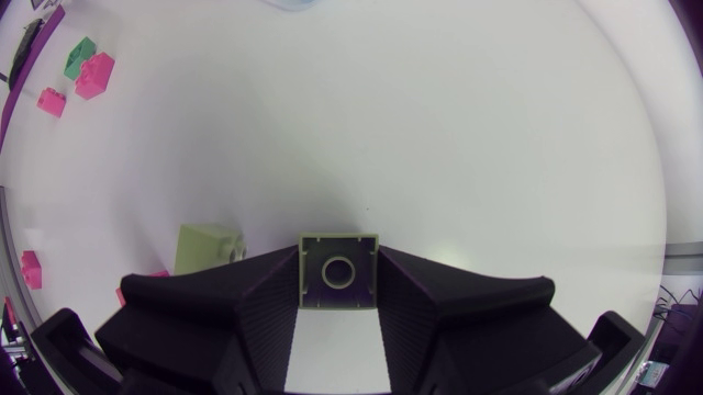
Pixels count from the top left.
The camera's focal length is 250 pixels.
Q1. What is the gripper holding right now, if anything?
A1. A small olive-green toy brick.

Q2. I'd like the distance from the camera to the olive brick at (x=337, y=272).
A2. 0.093 m

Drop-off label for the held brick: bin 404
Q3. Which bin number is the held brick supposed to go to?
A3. Bin 404

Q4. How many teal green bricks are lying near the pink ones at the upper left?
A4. There is one teal green brick there.

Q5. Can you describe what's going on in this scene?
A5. A black two-fingered gripper is closed around a small brick above a round white surface. Another pale green brick sits just to the left of the gripper, and several pink bricks and a teal one are scattered toward the left side. Some cables and other items are visible beyond the edge of the surface.

